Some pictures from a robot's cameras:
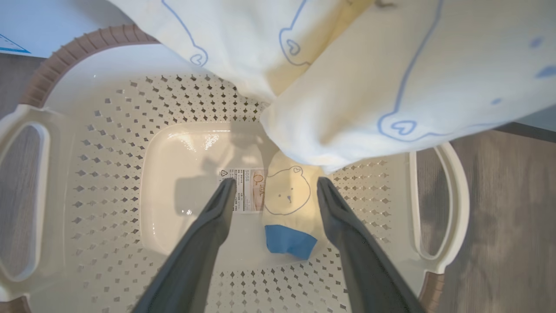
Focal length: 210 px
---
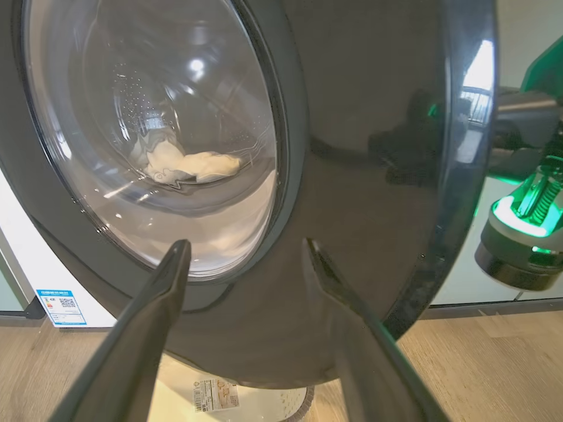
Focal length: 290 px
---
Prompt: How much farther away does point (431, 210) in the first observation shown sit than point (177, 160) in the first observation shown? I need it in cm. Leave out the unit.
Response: 9.3

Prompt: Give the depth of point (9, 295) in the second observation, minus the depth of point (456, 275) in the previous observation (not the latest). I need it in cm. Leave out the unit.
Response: 11.5

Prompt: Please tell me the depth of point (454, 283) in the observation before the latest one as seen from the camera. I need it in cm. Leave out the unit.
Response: 36.0

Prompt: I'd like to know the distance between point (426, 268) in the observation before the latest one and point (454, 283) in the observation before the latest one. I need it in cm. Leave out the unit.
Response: 35.6

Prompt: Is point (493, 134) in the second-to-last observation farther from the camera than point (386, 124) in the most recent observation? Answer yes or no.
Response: yes

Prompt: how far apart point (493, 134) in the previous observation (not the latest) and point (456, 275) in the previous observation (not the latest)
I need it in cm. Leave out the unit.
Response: 29.6

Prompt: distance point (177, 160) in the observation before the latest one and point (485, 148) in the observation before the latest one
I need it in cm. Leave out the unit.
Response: 56.7

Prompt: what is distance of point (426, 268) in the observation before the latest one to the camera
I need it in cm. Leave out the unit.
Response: 13.1

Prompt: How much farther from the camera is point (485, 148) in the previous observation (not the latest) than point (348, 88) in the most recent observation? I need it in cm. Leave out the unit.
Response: 31.3

